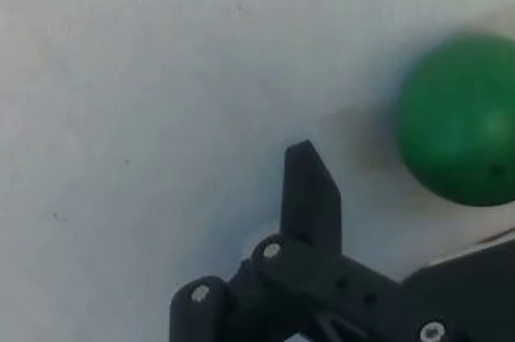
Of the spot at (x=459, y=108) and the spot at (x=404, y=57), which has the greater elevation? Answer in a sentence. It's the spot at (x=459, y=108).
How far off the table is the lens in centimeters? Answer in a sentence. It's 22.9 centimeters up.
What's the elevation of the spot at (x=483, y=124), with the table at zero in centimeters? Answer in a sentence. Its height is 4.1 centimeters.
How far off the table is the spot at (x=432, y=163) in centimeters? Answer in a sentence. Its height is 3.6 centimeters.
